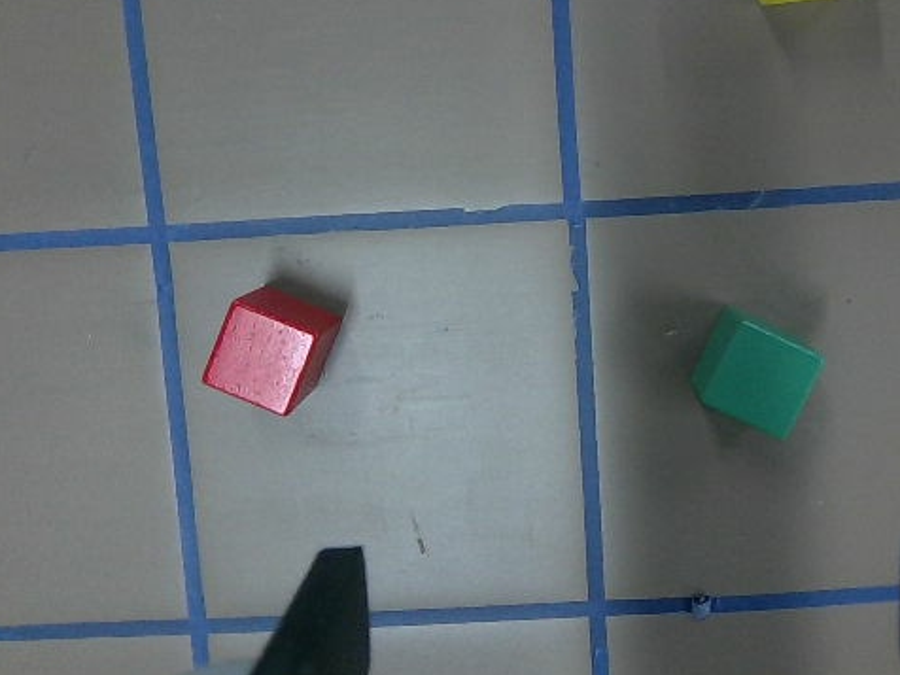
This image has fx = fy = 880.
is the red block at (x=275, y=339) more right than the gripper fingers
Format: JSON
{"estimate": false}

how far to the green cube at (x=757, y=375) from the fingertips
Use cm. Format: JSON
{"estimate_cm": 30.9}

